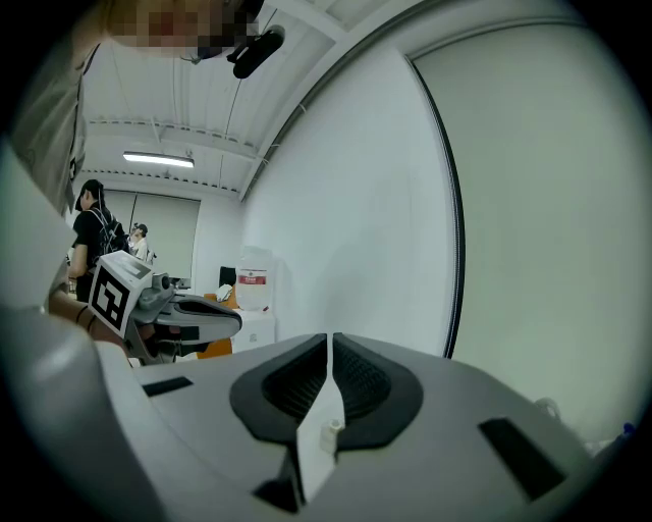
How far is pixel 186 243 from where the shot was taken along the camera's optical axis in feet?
9.47

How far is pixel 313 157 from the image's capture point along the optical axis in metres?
0.90

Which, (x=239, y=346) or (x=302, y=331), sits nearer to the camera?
(x=302, y=331)

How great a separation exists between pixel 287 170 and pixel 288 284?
3.322ft

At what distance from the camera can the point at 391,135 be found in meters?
0.45

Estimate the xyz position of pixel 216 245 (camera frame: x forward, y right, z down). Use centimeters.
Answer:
(319.1, -267.1, -36.6)

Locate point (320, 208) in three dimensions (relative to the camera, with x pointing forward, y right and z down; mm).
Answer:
(767, -43, -267)

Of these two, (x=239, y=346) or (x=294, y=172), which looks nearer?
(x=239, y=346)

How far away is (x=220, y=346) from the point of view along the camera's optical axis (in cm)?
126.4

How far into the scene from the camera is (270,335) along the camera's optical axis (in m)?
1.01

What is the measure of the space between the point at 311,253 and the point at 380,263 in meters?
0.41

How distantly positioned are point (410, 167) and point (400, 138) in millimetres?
138

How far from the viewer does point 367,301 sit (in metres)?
0.49

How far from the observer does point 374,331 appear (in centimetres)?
45.6

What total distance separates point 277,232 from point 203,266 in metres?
3.12

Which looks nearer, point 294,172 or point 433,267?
point 433,267

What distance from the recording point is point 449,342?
0.39m

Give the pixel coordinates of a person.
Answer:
[90, 219]
